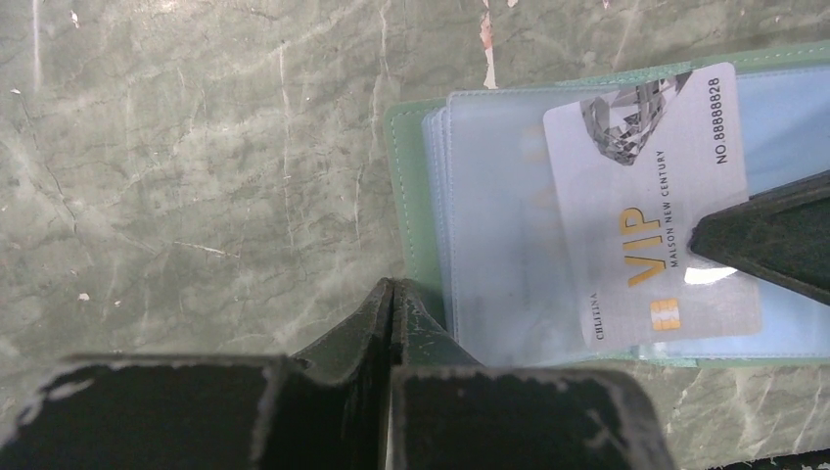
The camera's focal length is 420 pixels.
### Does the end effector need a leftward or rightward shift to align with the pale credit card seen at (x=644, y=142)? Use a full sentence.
The pale credit card lies to the gripper's right.

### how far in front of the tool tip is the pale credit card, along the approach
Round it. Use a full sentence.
The fingertips would draw level with the pale credit card after a forward move of 2 cm.

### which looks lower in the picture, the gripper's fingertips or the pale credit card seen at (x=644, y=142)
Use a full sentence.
In the picture, the gripper's fingertips appear lower than the pale credit card seen at (x=644, y=142).

